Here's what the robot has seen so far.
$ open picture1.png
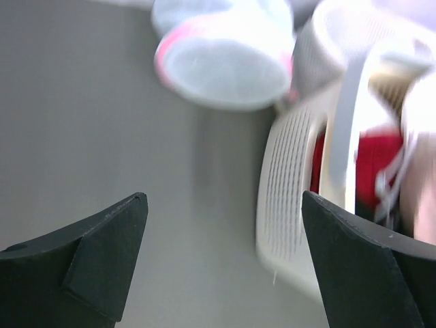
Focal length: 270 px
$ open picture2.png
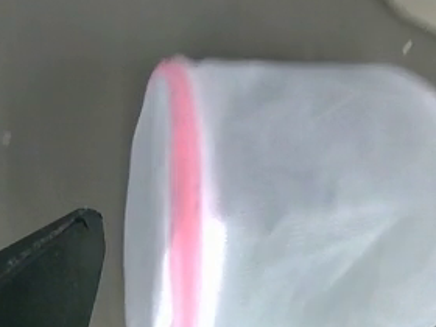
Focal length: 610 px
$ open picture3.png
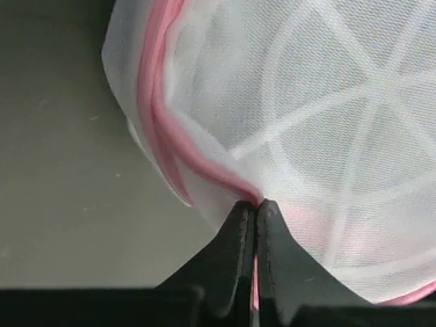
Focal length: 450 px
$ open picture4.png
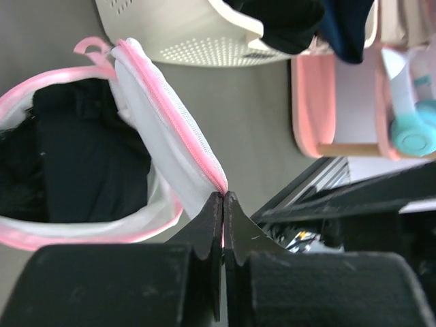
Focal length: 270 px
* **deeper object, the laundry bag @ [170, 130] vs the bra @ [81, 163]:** The bra.
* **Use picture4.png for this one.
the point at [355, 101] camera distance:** 69 centimeters.
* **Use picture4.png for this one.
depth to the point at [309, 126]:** 61 centimeters.
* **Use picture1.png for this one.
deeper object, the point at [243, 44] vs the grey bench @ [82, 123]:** The grey bench @ [82, 123].
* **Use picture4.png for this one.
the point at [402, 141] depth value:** 45 centimeters.
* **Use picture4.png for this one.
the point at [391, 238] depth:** 17 centimeters.
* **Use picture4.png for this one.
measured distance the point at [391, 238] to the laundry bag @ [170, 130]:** 16 centimeters.
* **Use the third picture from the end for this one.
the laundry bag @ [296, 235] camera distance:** 27 centimeters.
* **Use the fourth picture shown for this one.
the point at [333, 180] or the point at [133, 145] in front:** The point at [133, 145].
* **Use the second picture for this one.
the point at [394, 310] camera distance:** 30 centimeters.
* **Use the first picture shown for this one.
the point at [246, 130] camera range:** 40 centimeters.
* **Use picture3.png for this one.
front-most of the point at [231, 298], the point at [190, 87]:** The point at [231, 298].
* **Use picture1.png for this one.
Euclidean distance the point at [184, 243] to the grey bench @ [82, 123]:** 20 centimeters.
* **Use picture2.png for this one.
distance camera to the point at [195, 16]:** 40 centimeters.
